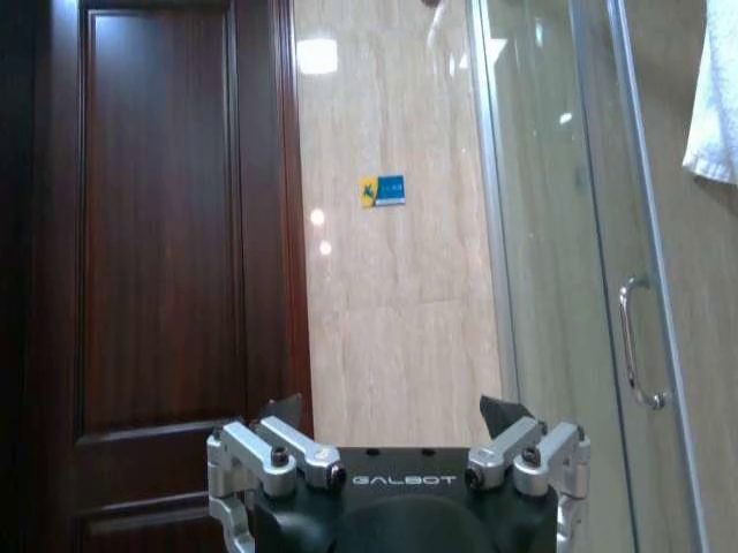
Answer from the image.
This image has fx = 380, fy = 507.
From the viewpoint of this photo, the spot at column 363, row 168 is 41 inches away.
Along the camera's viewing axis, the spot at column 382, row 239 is 41 inches out.
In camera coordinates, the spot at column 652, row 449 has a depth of 23 inches.
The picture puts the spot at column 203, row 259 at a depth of 42 inches.
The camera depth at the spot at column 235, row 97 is 45 inches.
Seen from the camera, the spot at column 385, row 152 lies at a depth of 42 inches.
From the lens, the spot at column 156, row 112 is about 44 inches away.
